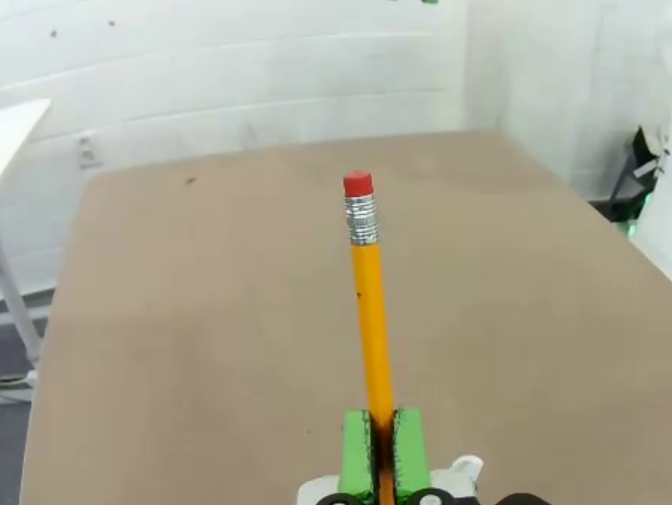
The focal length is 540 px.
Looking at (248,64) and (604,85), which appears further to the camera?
(604,85)

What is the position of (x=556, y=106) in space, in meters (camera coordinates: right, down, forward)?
(0.794, -0.543, 1.817)

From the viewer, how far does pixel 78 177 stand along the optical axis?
5.344 feet

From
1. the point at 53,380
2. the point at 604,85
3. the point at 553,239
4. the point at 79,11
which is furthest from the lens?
the point at 604,85

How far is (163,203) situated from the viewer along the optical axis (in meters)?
0.604

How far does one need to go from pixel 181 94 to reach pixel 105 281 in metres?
1.218

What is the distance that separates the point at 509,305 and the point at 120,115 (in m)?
1.448

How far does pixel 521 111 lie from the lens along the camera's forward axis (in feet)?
5.908

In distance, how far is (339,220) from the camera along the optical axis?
569 mm

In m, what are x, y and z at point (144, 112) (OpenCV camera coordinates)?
(-0.591, -0.436, 1.566)

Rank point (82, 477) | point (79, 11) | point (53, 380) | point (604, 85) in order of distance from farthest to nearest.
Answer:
point (604, 85) > point (79, 11) > point (53, 380) > point (82, 477)

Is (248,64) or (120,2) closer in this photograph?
(120,2)

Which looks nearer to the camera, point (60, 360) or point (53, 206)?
point (60, 360)

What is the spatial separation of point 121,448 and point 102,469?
0.067ft

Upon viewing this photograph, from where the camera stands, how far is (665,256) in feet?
2.210

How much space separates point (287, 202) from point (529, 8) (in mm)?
1428

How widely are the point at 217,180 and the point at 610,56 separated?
5.606 ft

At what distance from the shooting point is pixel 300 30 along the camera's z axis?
153.2 cm

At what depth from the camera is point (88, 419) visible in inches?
13.82

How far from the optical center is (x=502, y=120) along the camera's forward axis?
1.812 metres

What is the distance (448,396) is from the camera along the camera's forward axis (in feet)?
1.215

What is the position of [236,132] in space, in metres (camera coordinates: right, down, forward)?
(-0.314, -0.382, 1.669)

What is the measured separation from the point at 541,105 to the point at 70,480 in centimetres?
188.1
